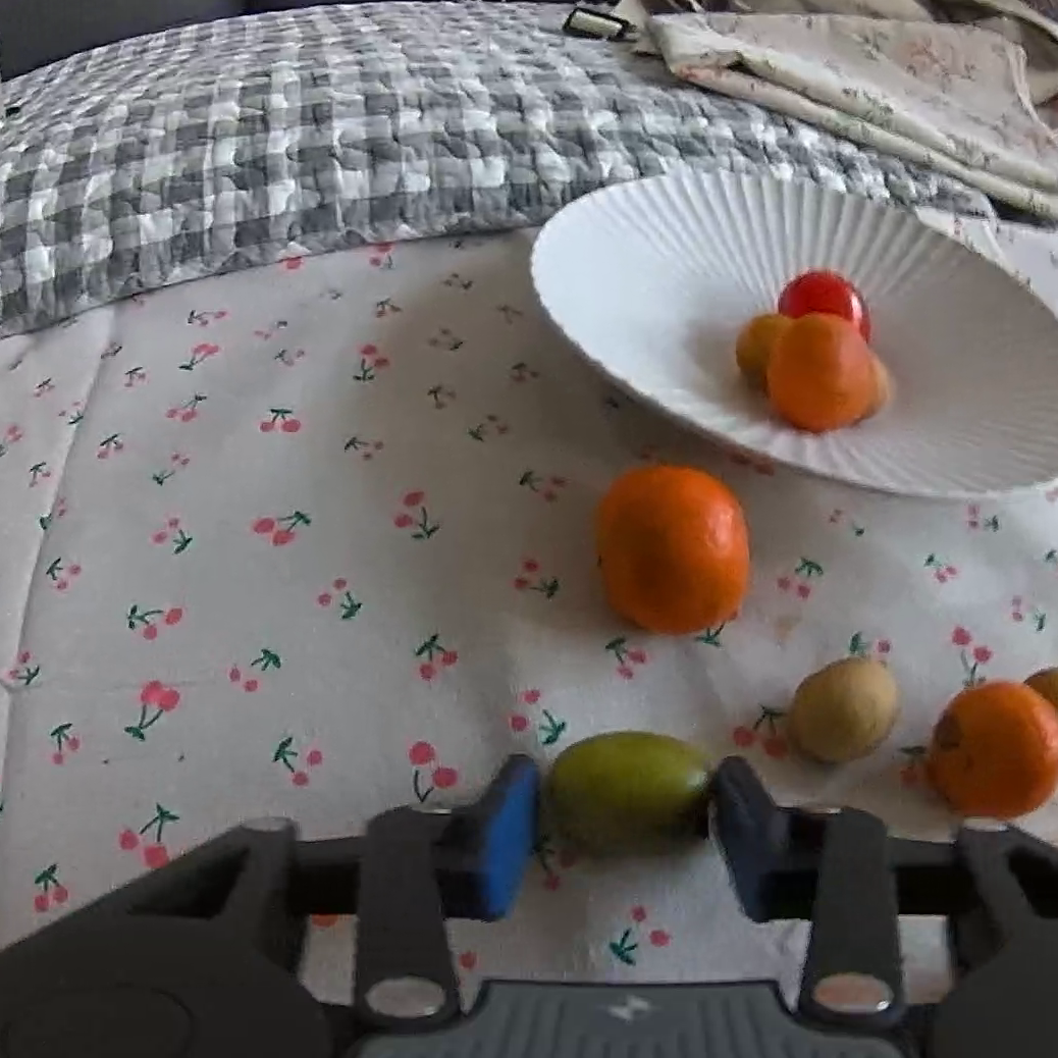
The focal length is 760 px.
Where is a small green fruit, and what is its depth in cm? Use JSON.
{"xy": [631, 790], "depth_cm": 14.8}
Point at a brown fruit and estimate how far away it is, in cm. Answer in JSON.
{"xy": [845, 708], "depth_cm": 17.1}
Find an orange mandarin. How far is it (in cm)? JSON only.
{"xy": [820, 372], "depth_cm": 21.7}
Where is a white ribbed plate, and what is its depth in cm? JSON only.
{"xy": [639, 248], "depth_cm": 28.0}
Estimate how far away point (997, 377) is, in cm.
26.5
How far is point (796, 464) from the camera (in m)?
0.185
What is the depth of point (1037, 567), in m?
0.230
